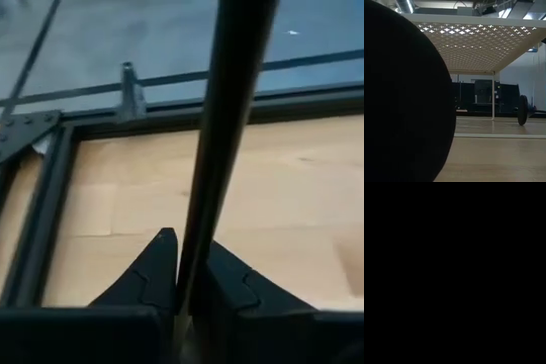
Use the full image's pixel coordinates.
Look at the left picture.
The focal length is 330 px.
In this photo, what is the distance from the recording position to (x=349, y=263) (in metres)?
0.211

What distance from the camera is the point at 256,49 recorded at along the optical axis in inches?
1.72

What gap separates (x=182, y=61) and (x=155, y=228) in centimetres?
173.2

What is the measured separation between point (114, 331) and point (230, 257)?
5.2 centimetres

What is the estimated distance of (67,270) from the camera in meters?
0.225

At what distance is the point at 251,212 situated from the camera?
0.240 meters

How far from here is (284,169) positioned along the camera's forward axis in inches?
10.20

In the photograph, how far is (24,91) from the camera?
6.038 ft

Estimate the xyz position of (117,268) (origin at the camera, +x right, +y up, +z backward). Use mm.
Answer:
(-45, -60, -223)

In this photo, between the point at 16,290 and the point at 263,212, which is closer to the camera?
the point at 16,290

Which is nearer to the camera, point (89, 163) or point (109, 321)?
point (109, 321)

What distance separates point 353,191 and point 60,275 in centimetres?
21.5

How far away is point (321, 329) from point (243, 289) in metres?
0.031

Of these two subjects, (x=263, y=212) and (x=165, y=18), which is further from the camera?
(x=165, y=18)

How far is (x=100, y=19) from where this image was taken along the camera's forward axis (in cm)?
224.4

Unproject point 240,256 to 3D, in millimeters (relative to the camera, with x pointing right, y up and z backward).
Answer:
(38, -49, -220)

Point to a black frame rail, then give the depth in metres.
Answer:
(38, 216), 0.243 metres

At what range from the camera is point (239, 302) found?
0.062m
